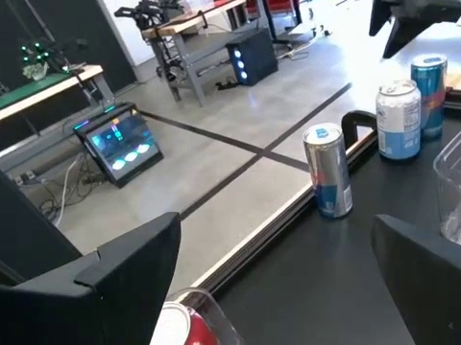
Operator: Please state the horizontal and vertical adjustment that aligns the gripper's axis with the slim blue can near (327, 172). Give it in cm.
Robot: The sideways and vertical offset from the gripper's axis to the slim blue can near (327, 172) is 9.3 cm to the right and 8.3 cm down.
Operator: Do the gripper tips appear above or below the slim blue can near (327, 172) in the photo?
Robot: In the photo, the gripper tips are below the slim blue can near (327, 172).
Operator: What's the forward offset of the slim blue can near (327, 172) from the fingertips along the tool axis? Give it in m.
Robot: The fingertips would come level with the slim blue can near (327, 172) after a forward move of 0.299 m.
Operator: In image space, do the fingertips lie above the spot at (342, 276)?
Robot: Yes.
